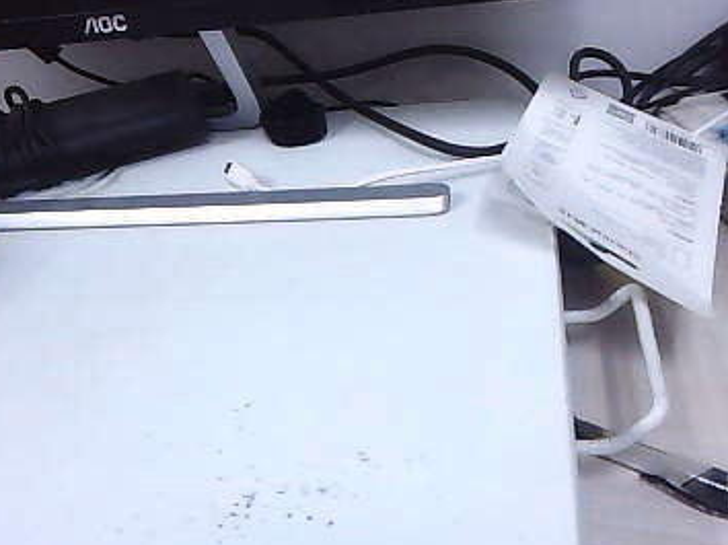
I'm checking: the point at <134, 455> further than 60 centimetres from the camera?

no

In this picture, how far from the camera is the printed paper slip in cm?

42.9

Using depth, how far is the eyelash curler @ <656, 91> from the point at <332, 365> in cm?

not visible

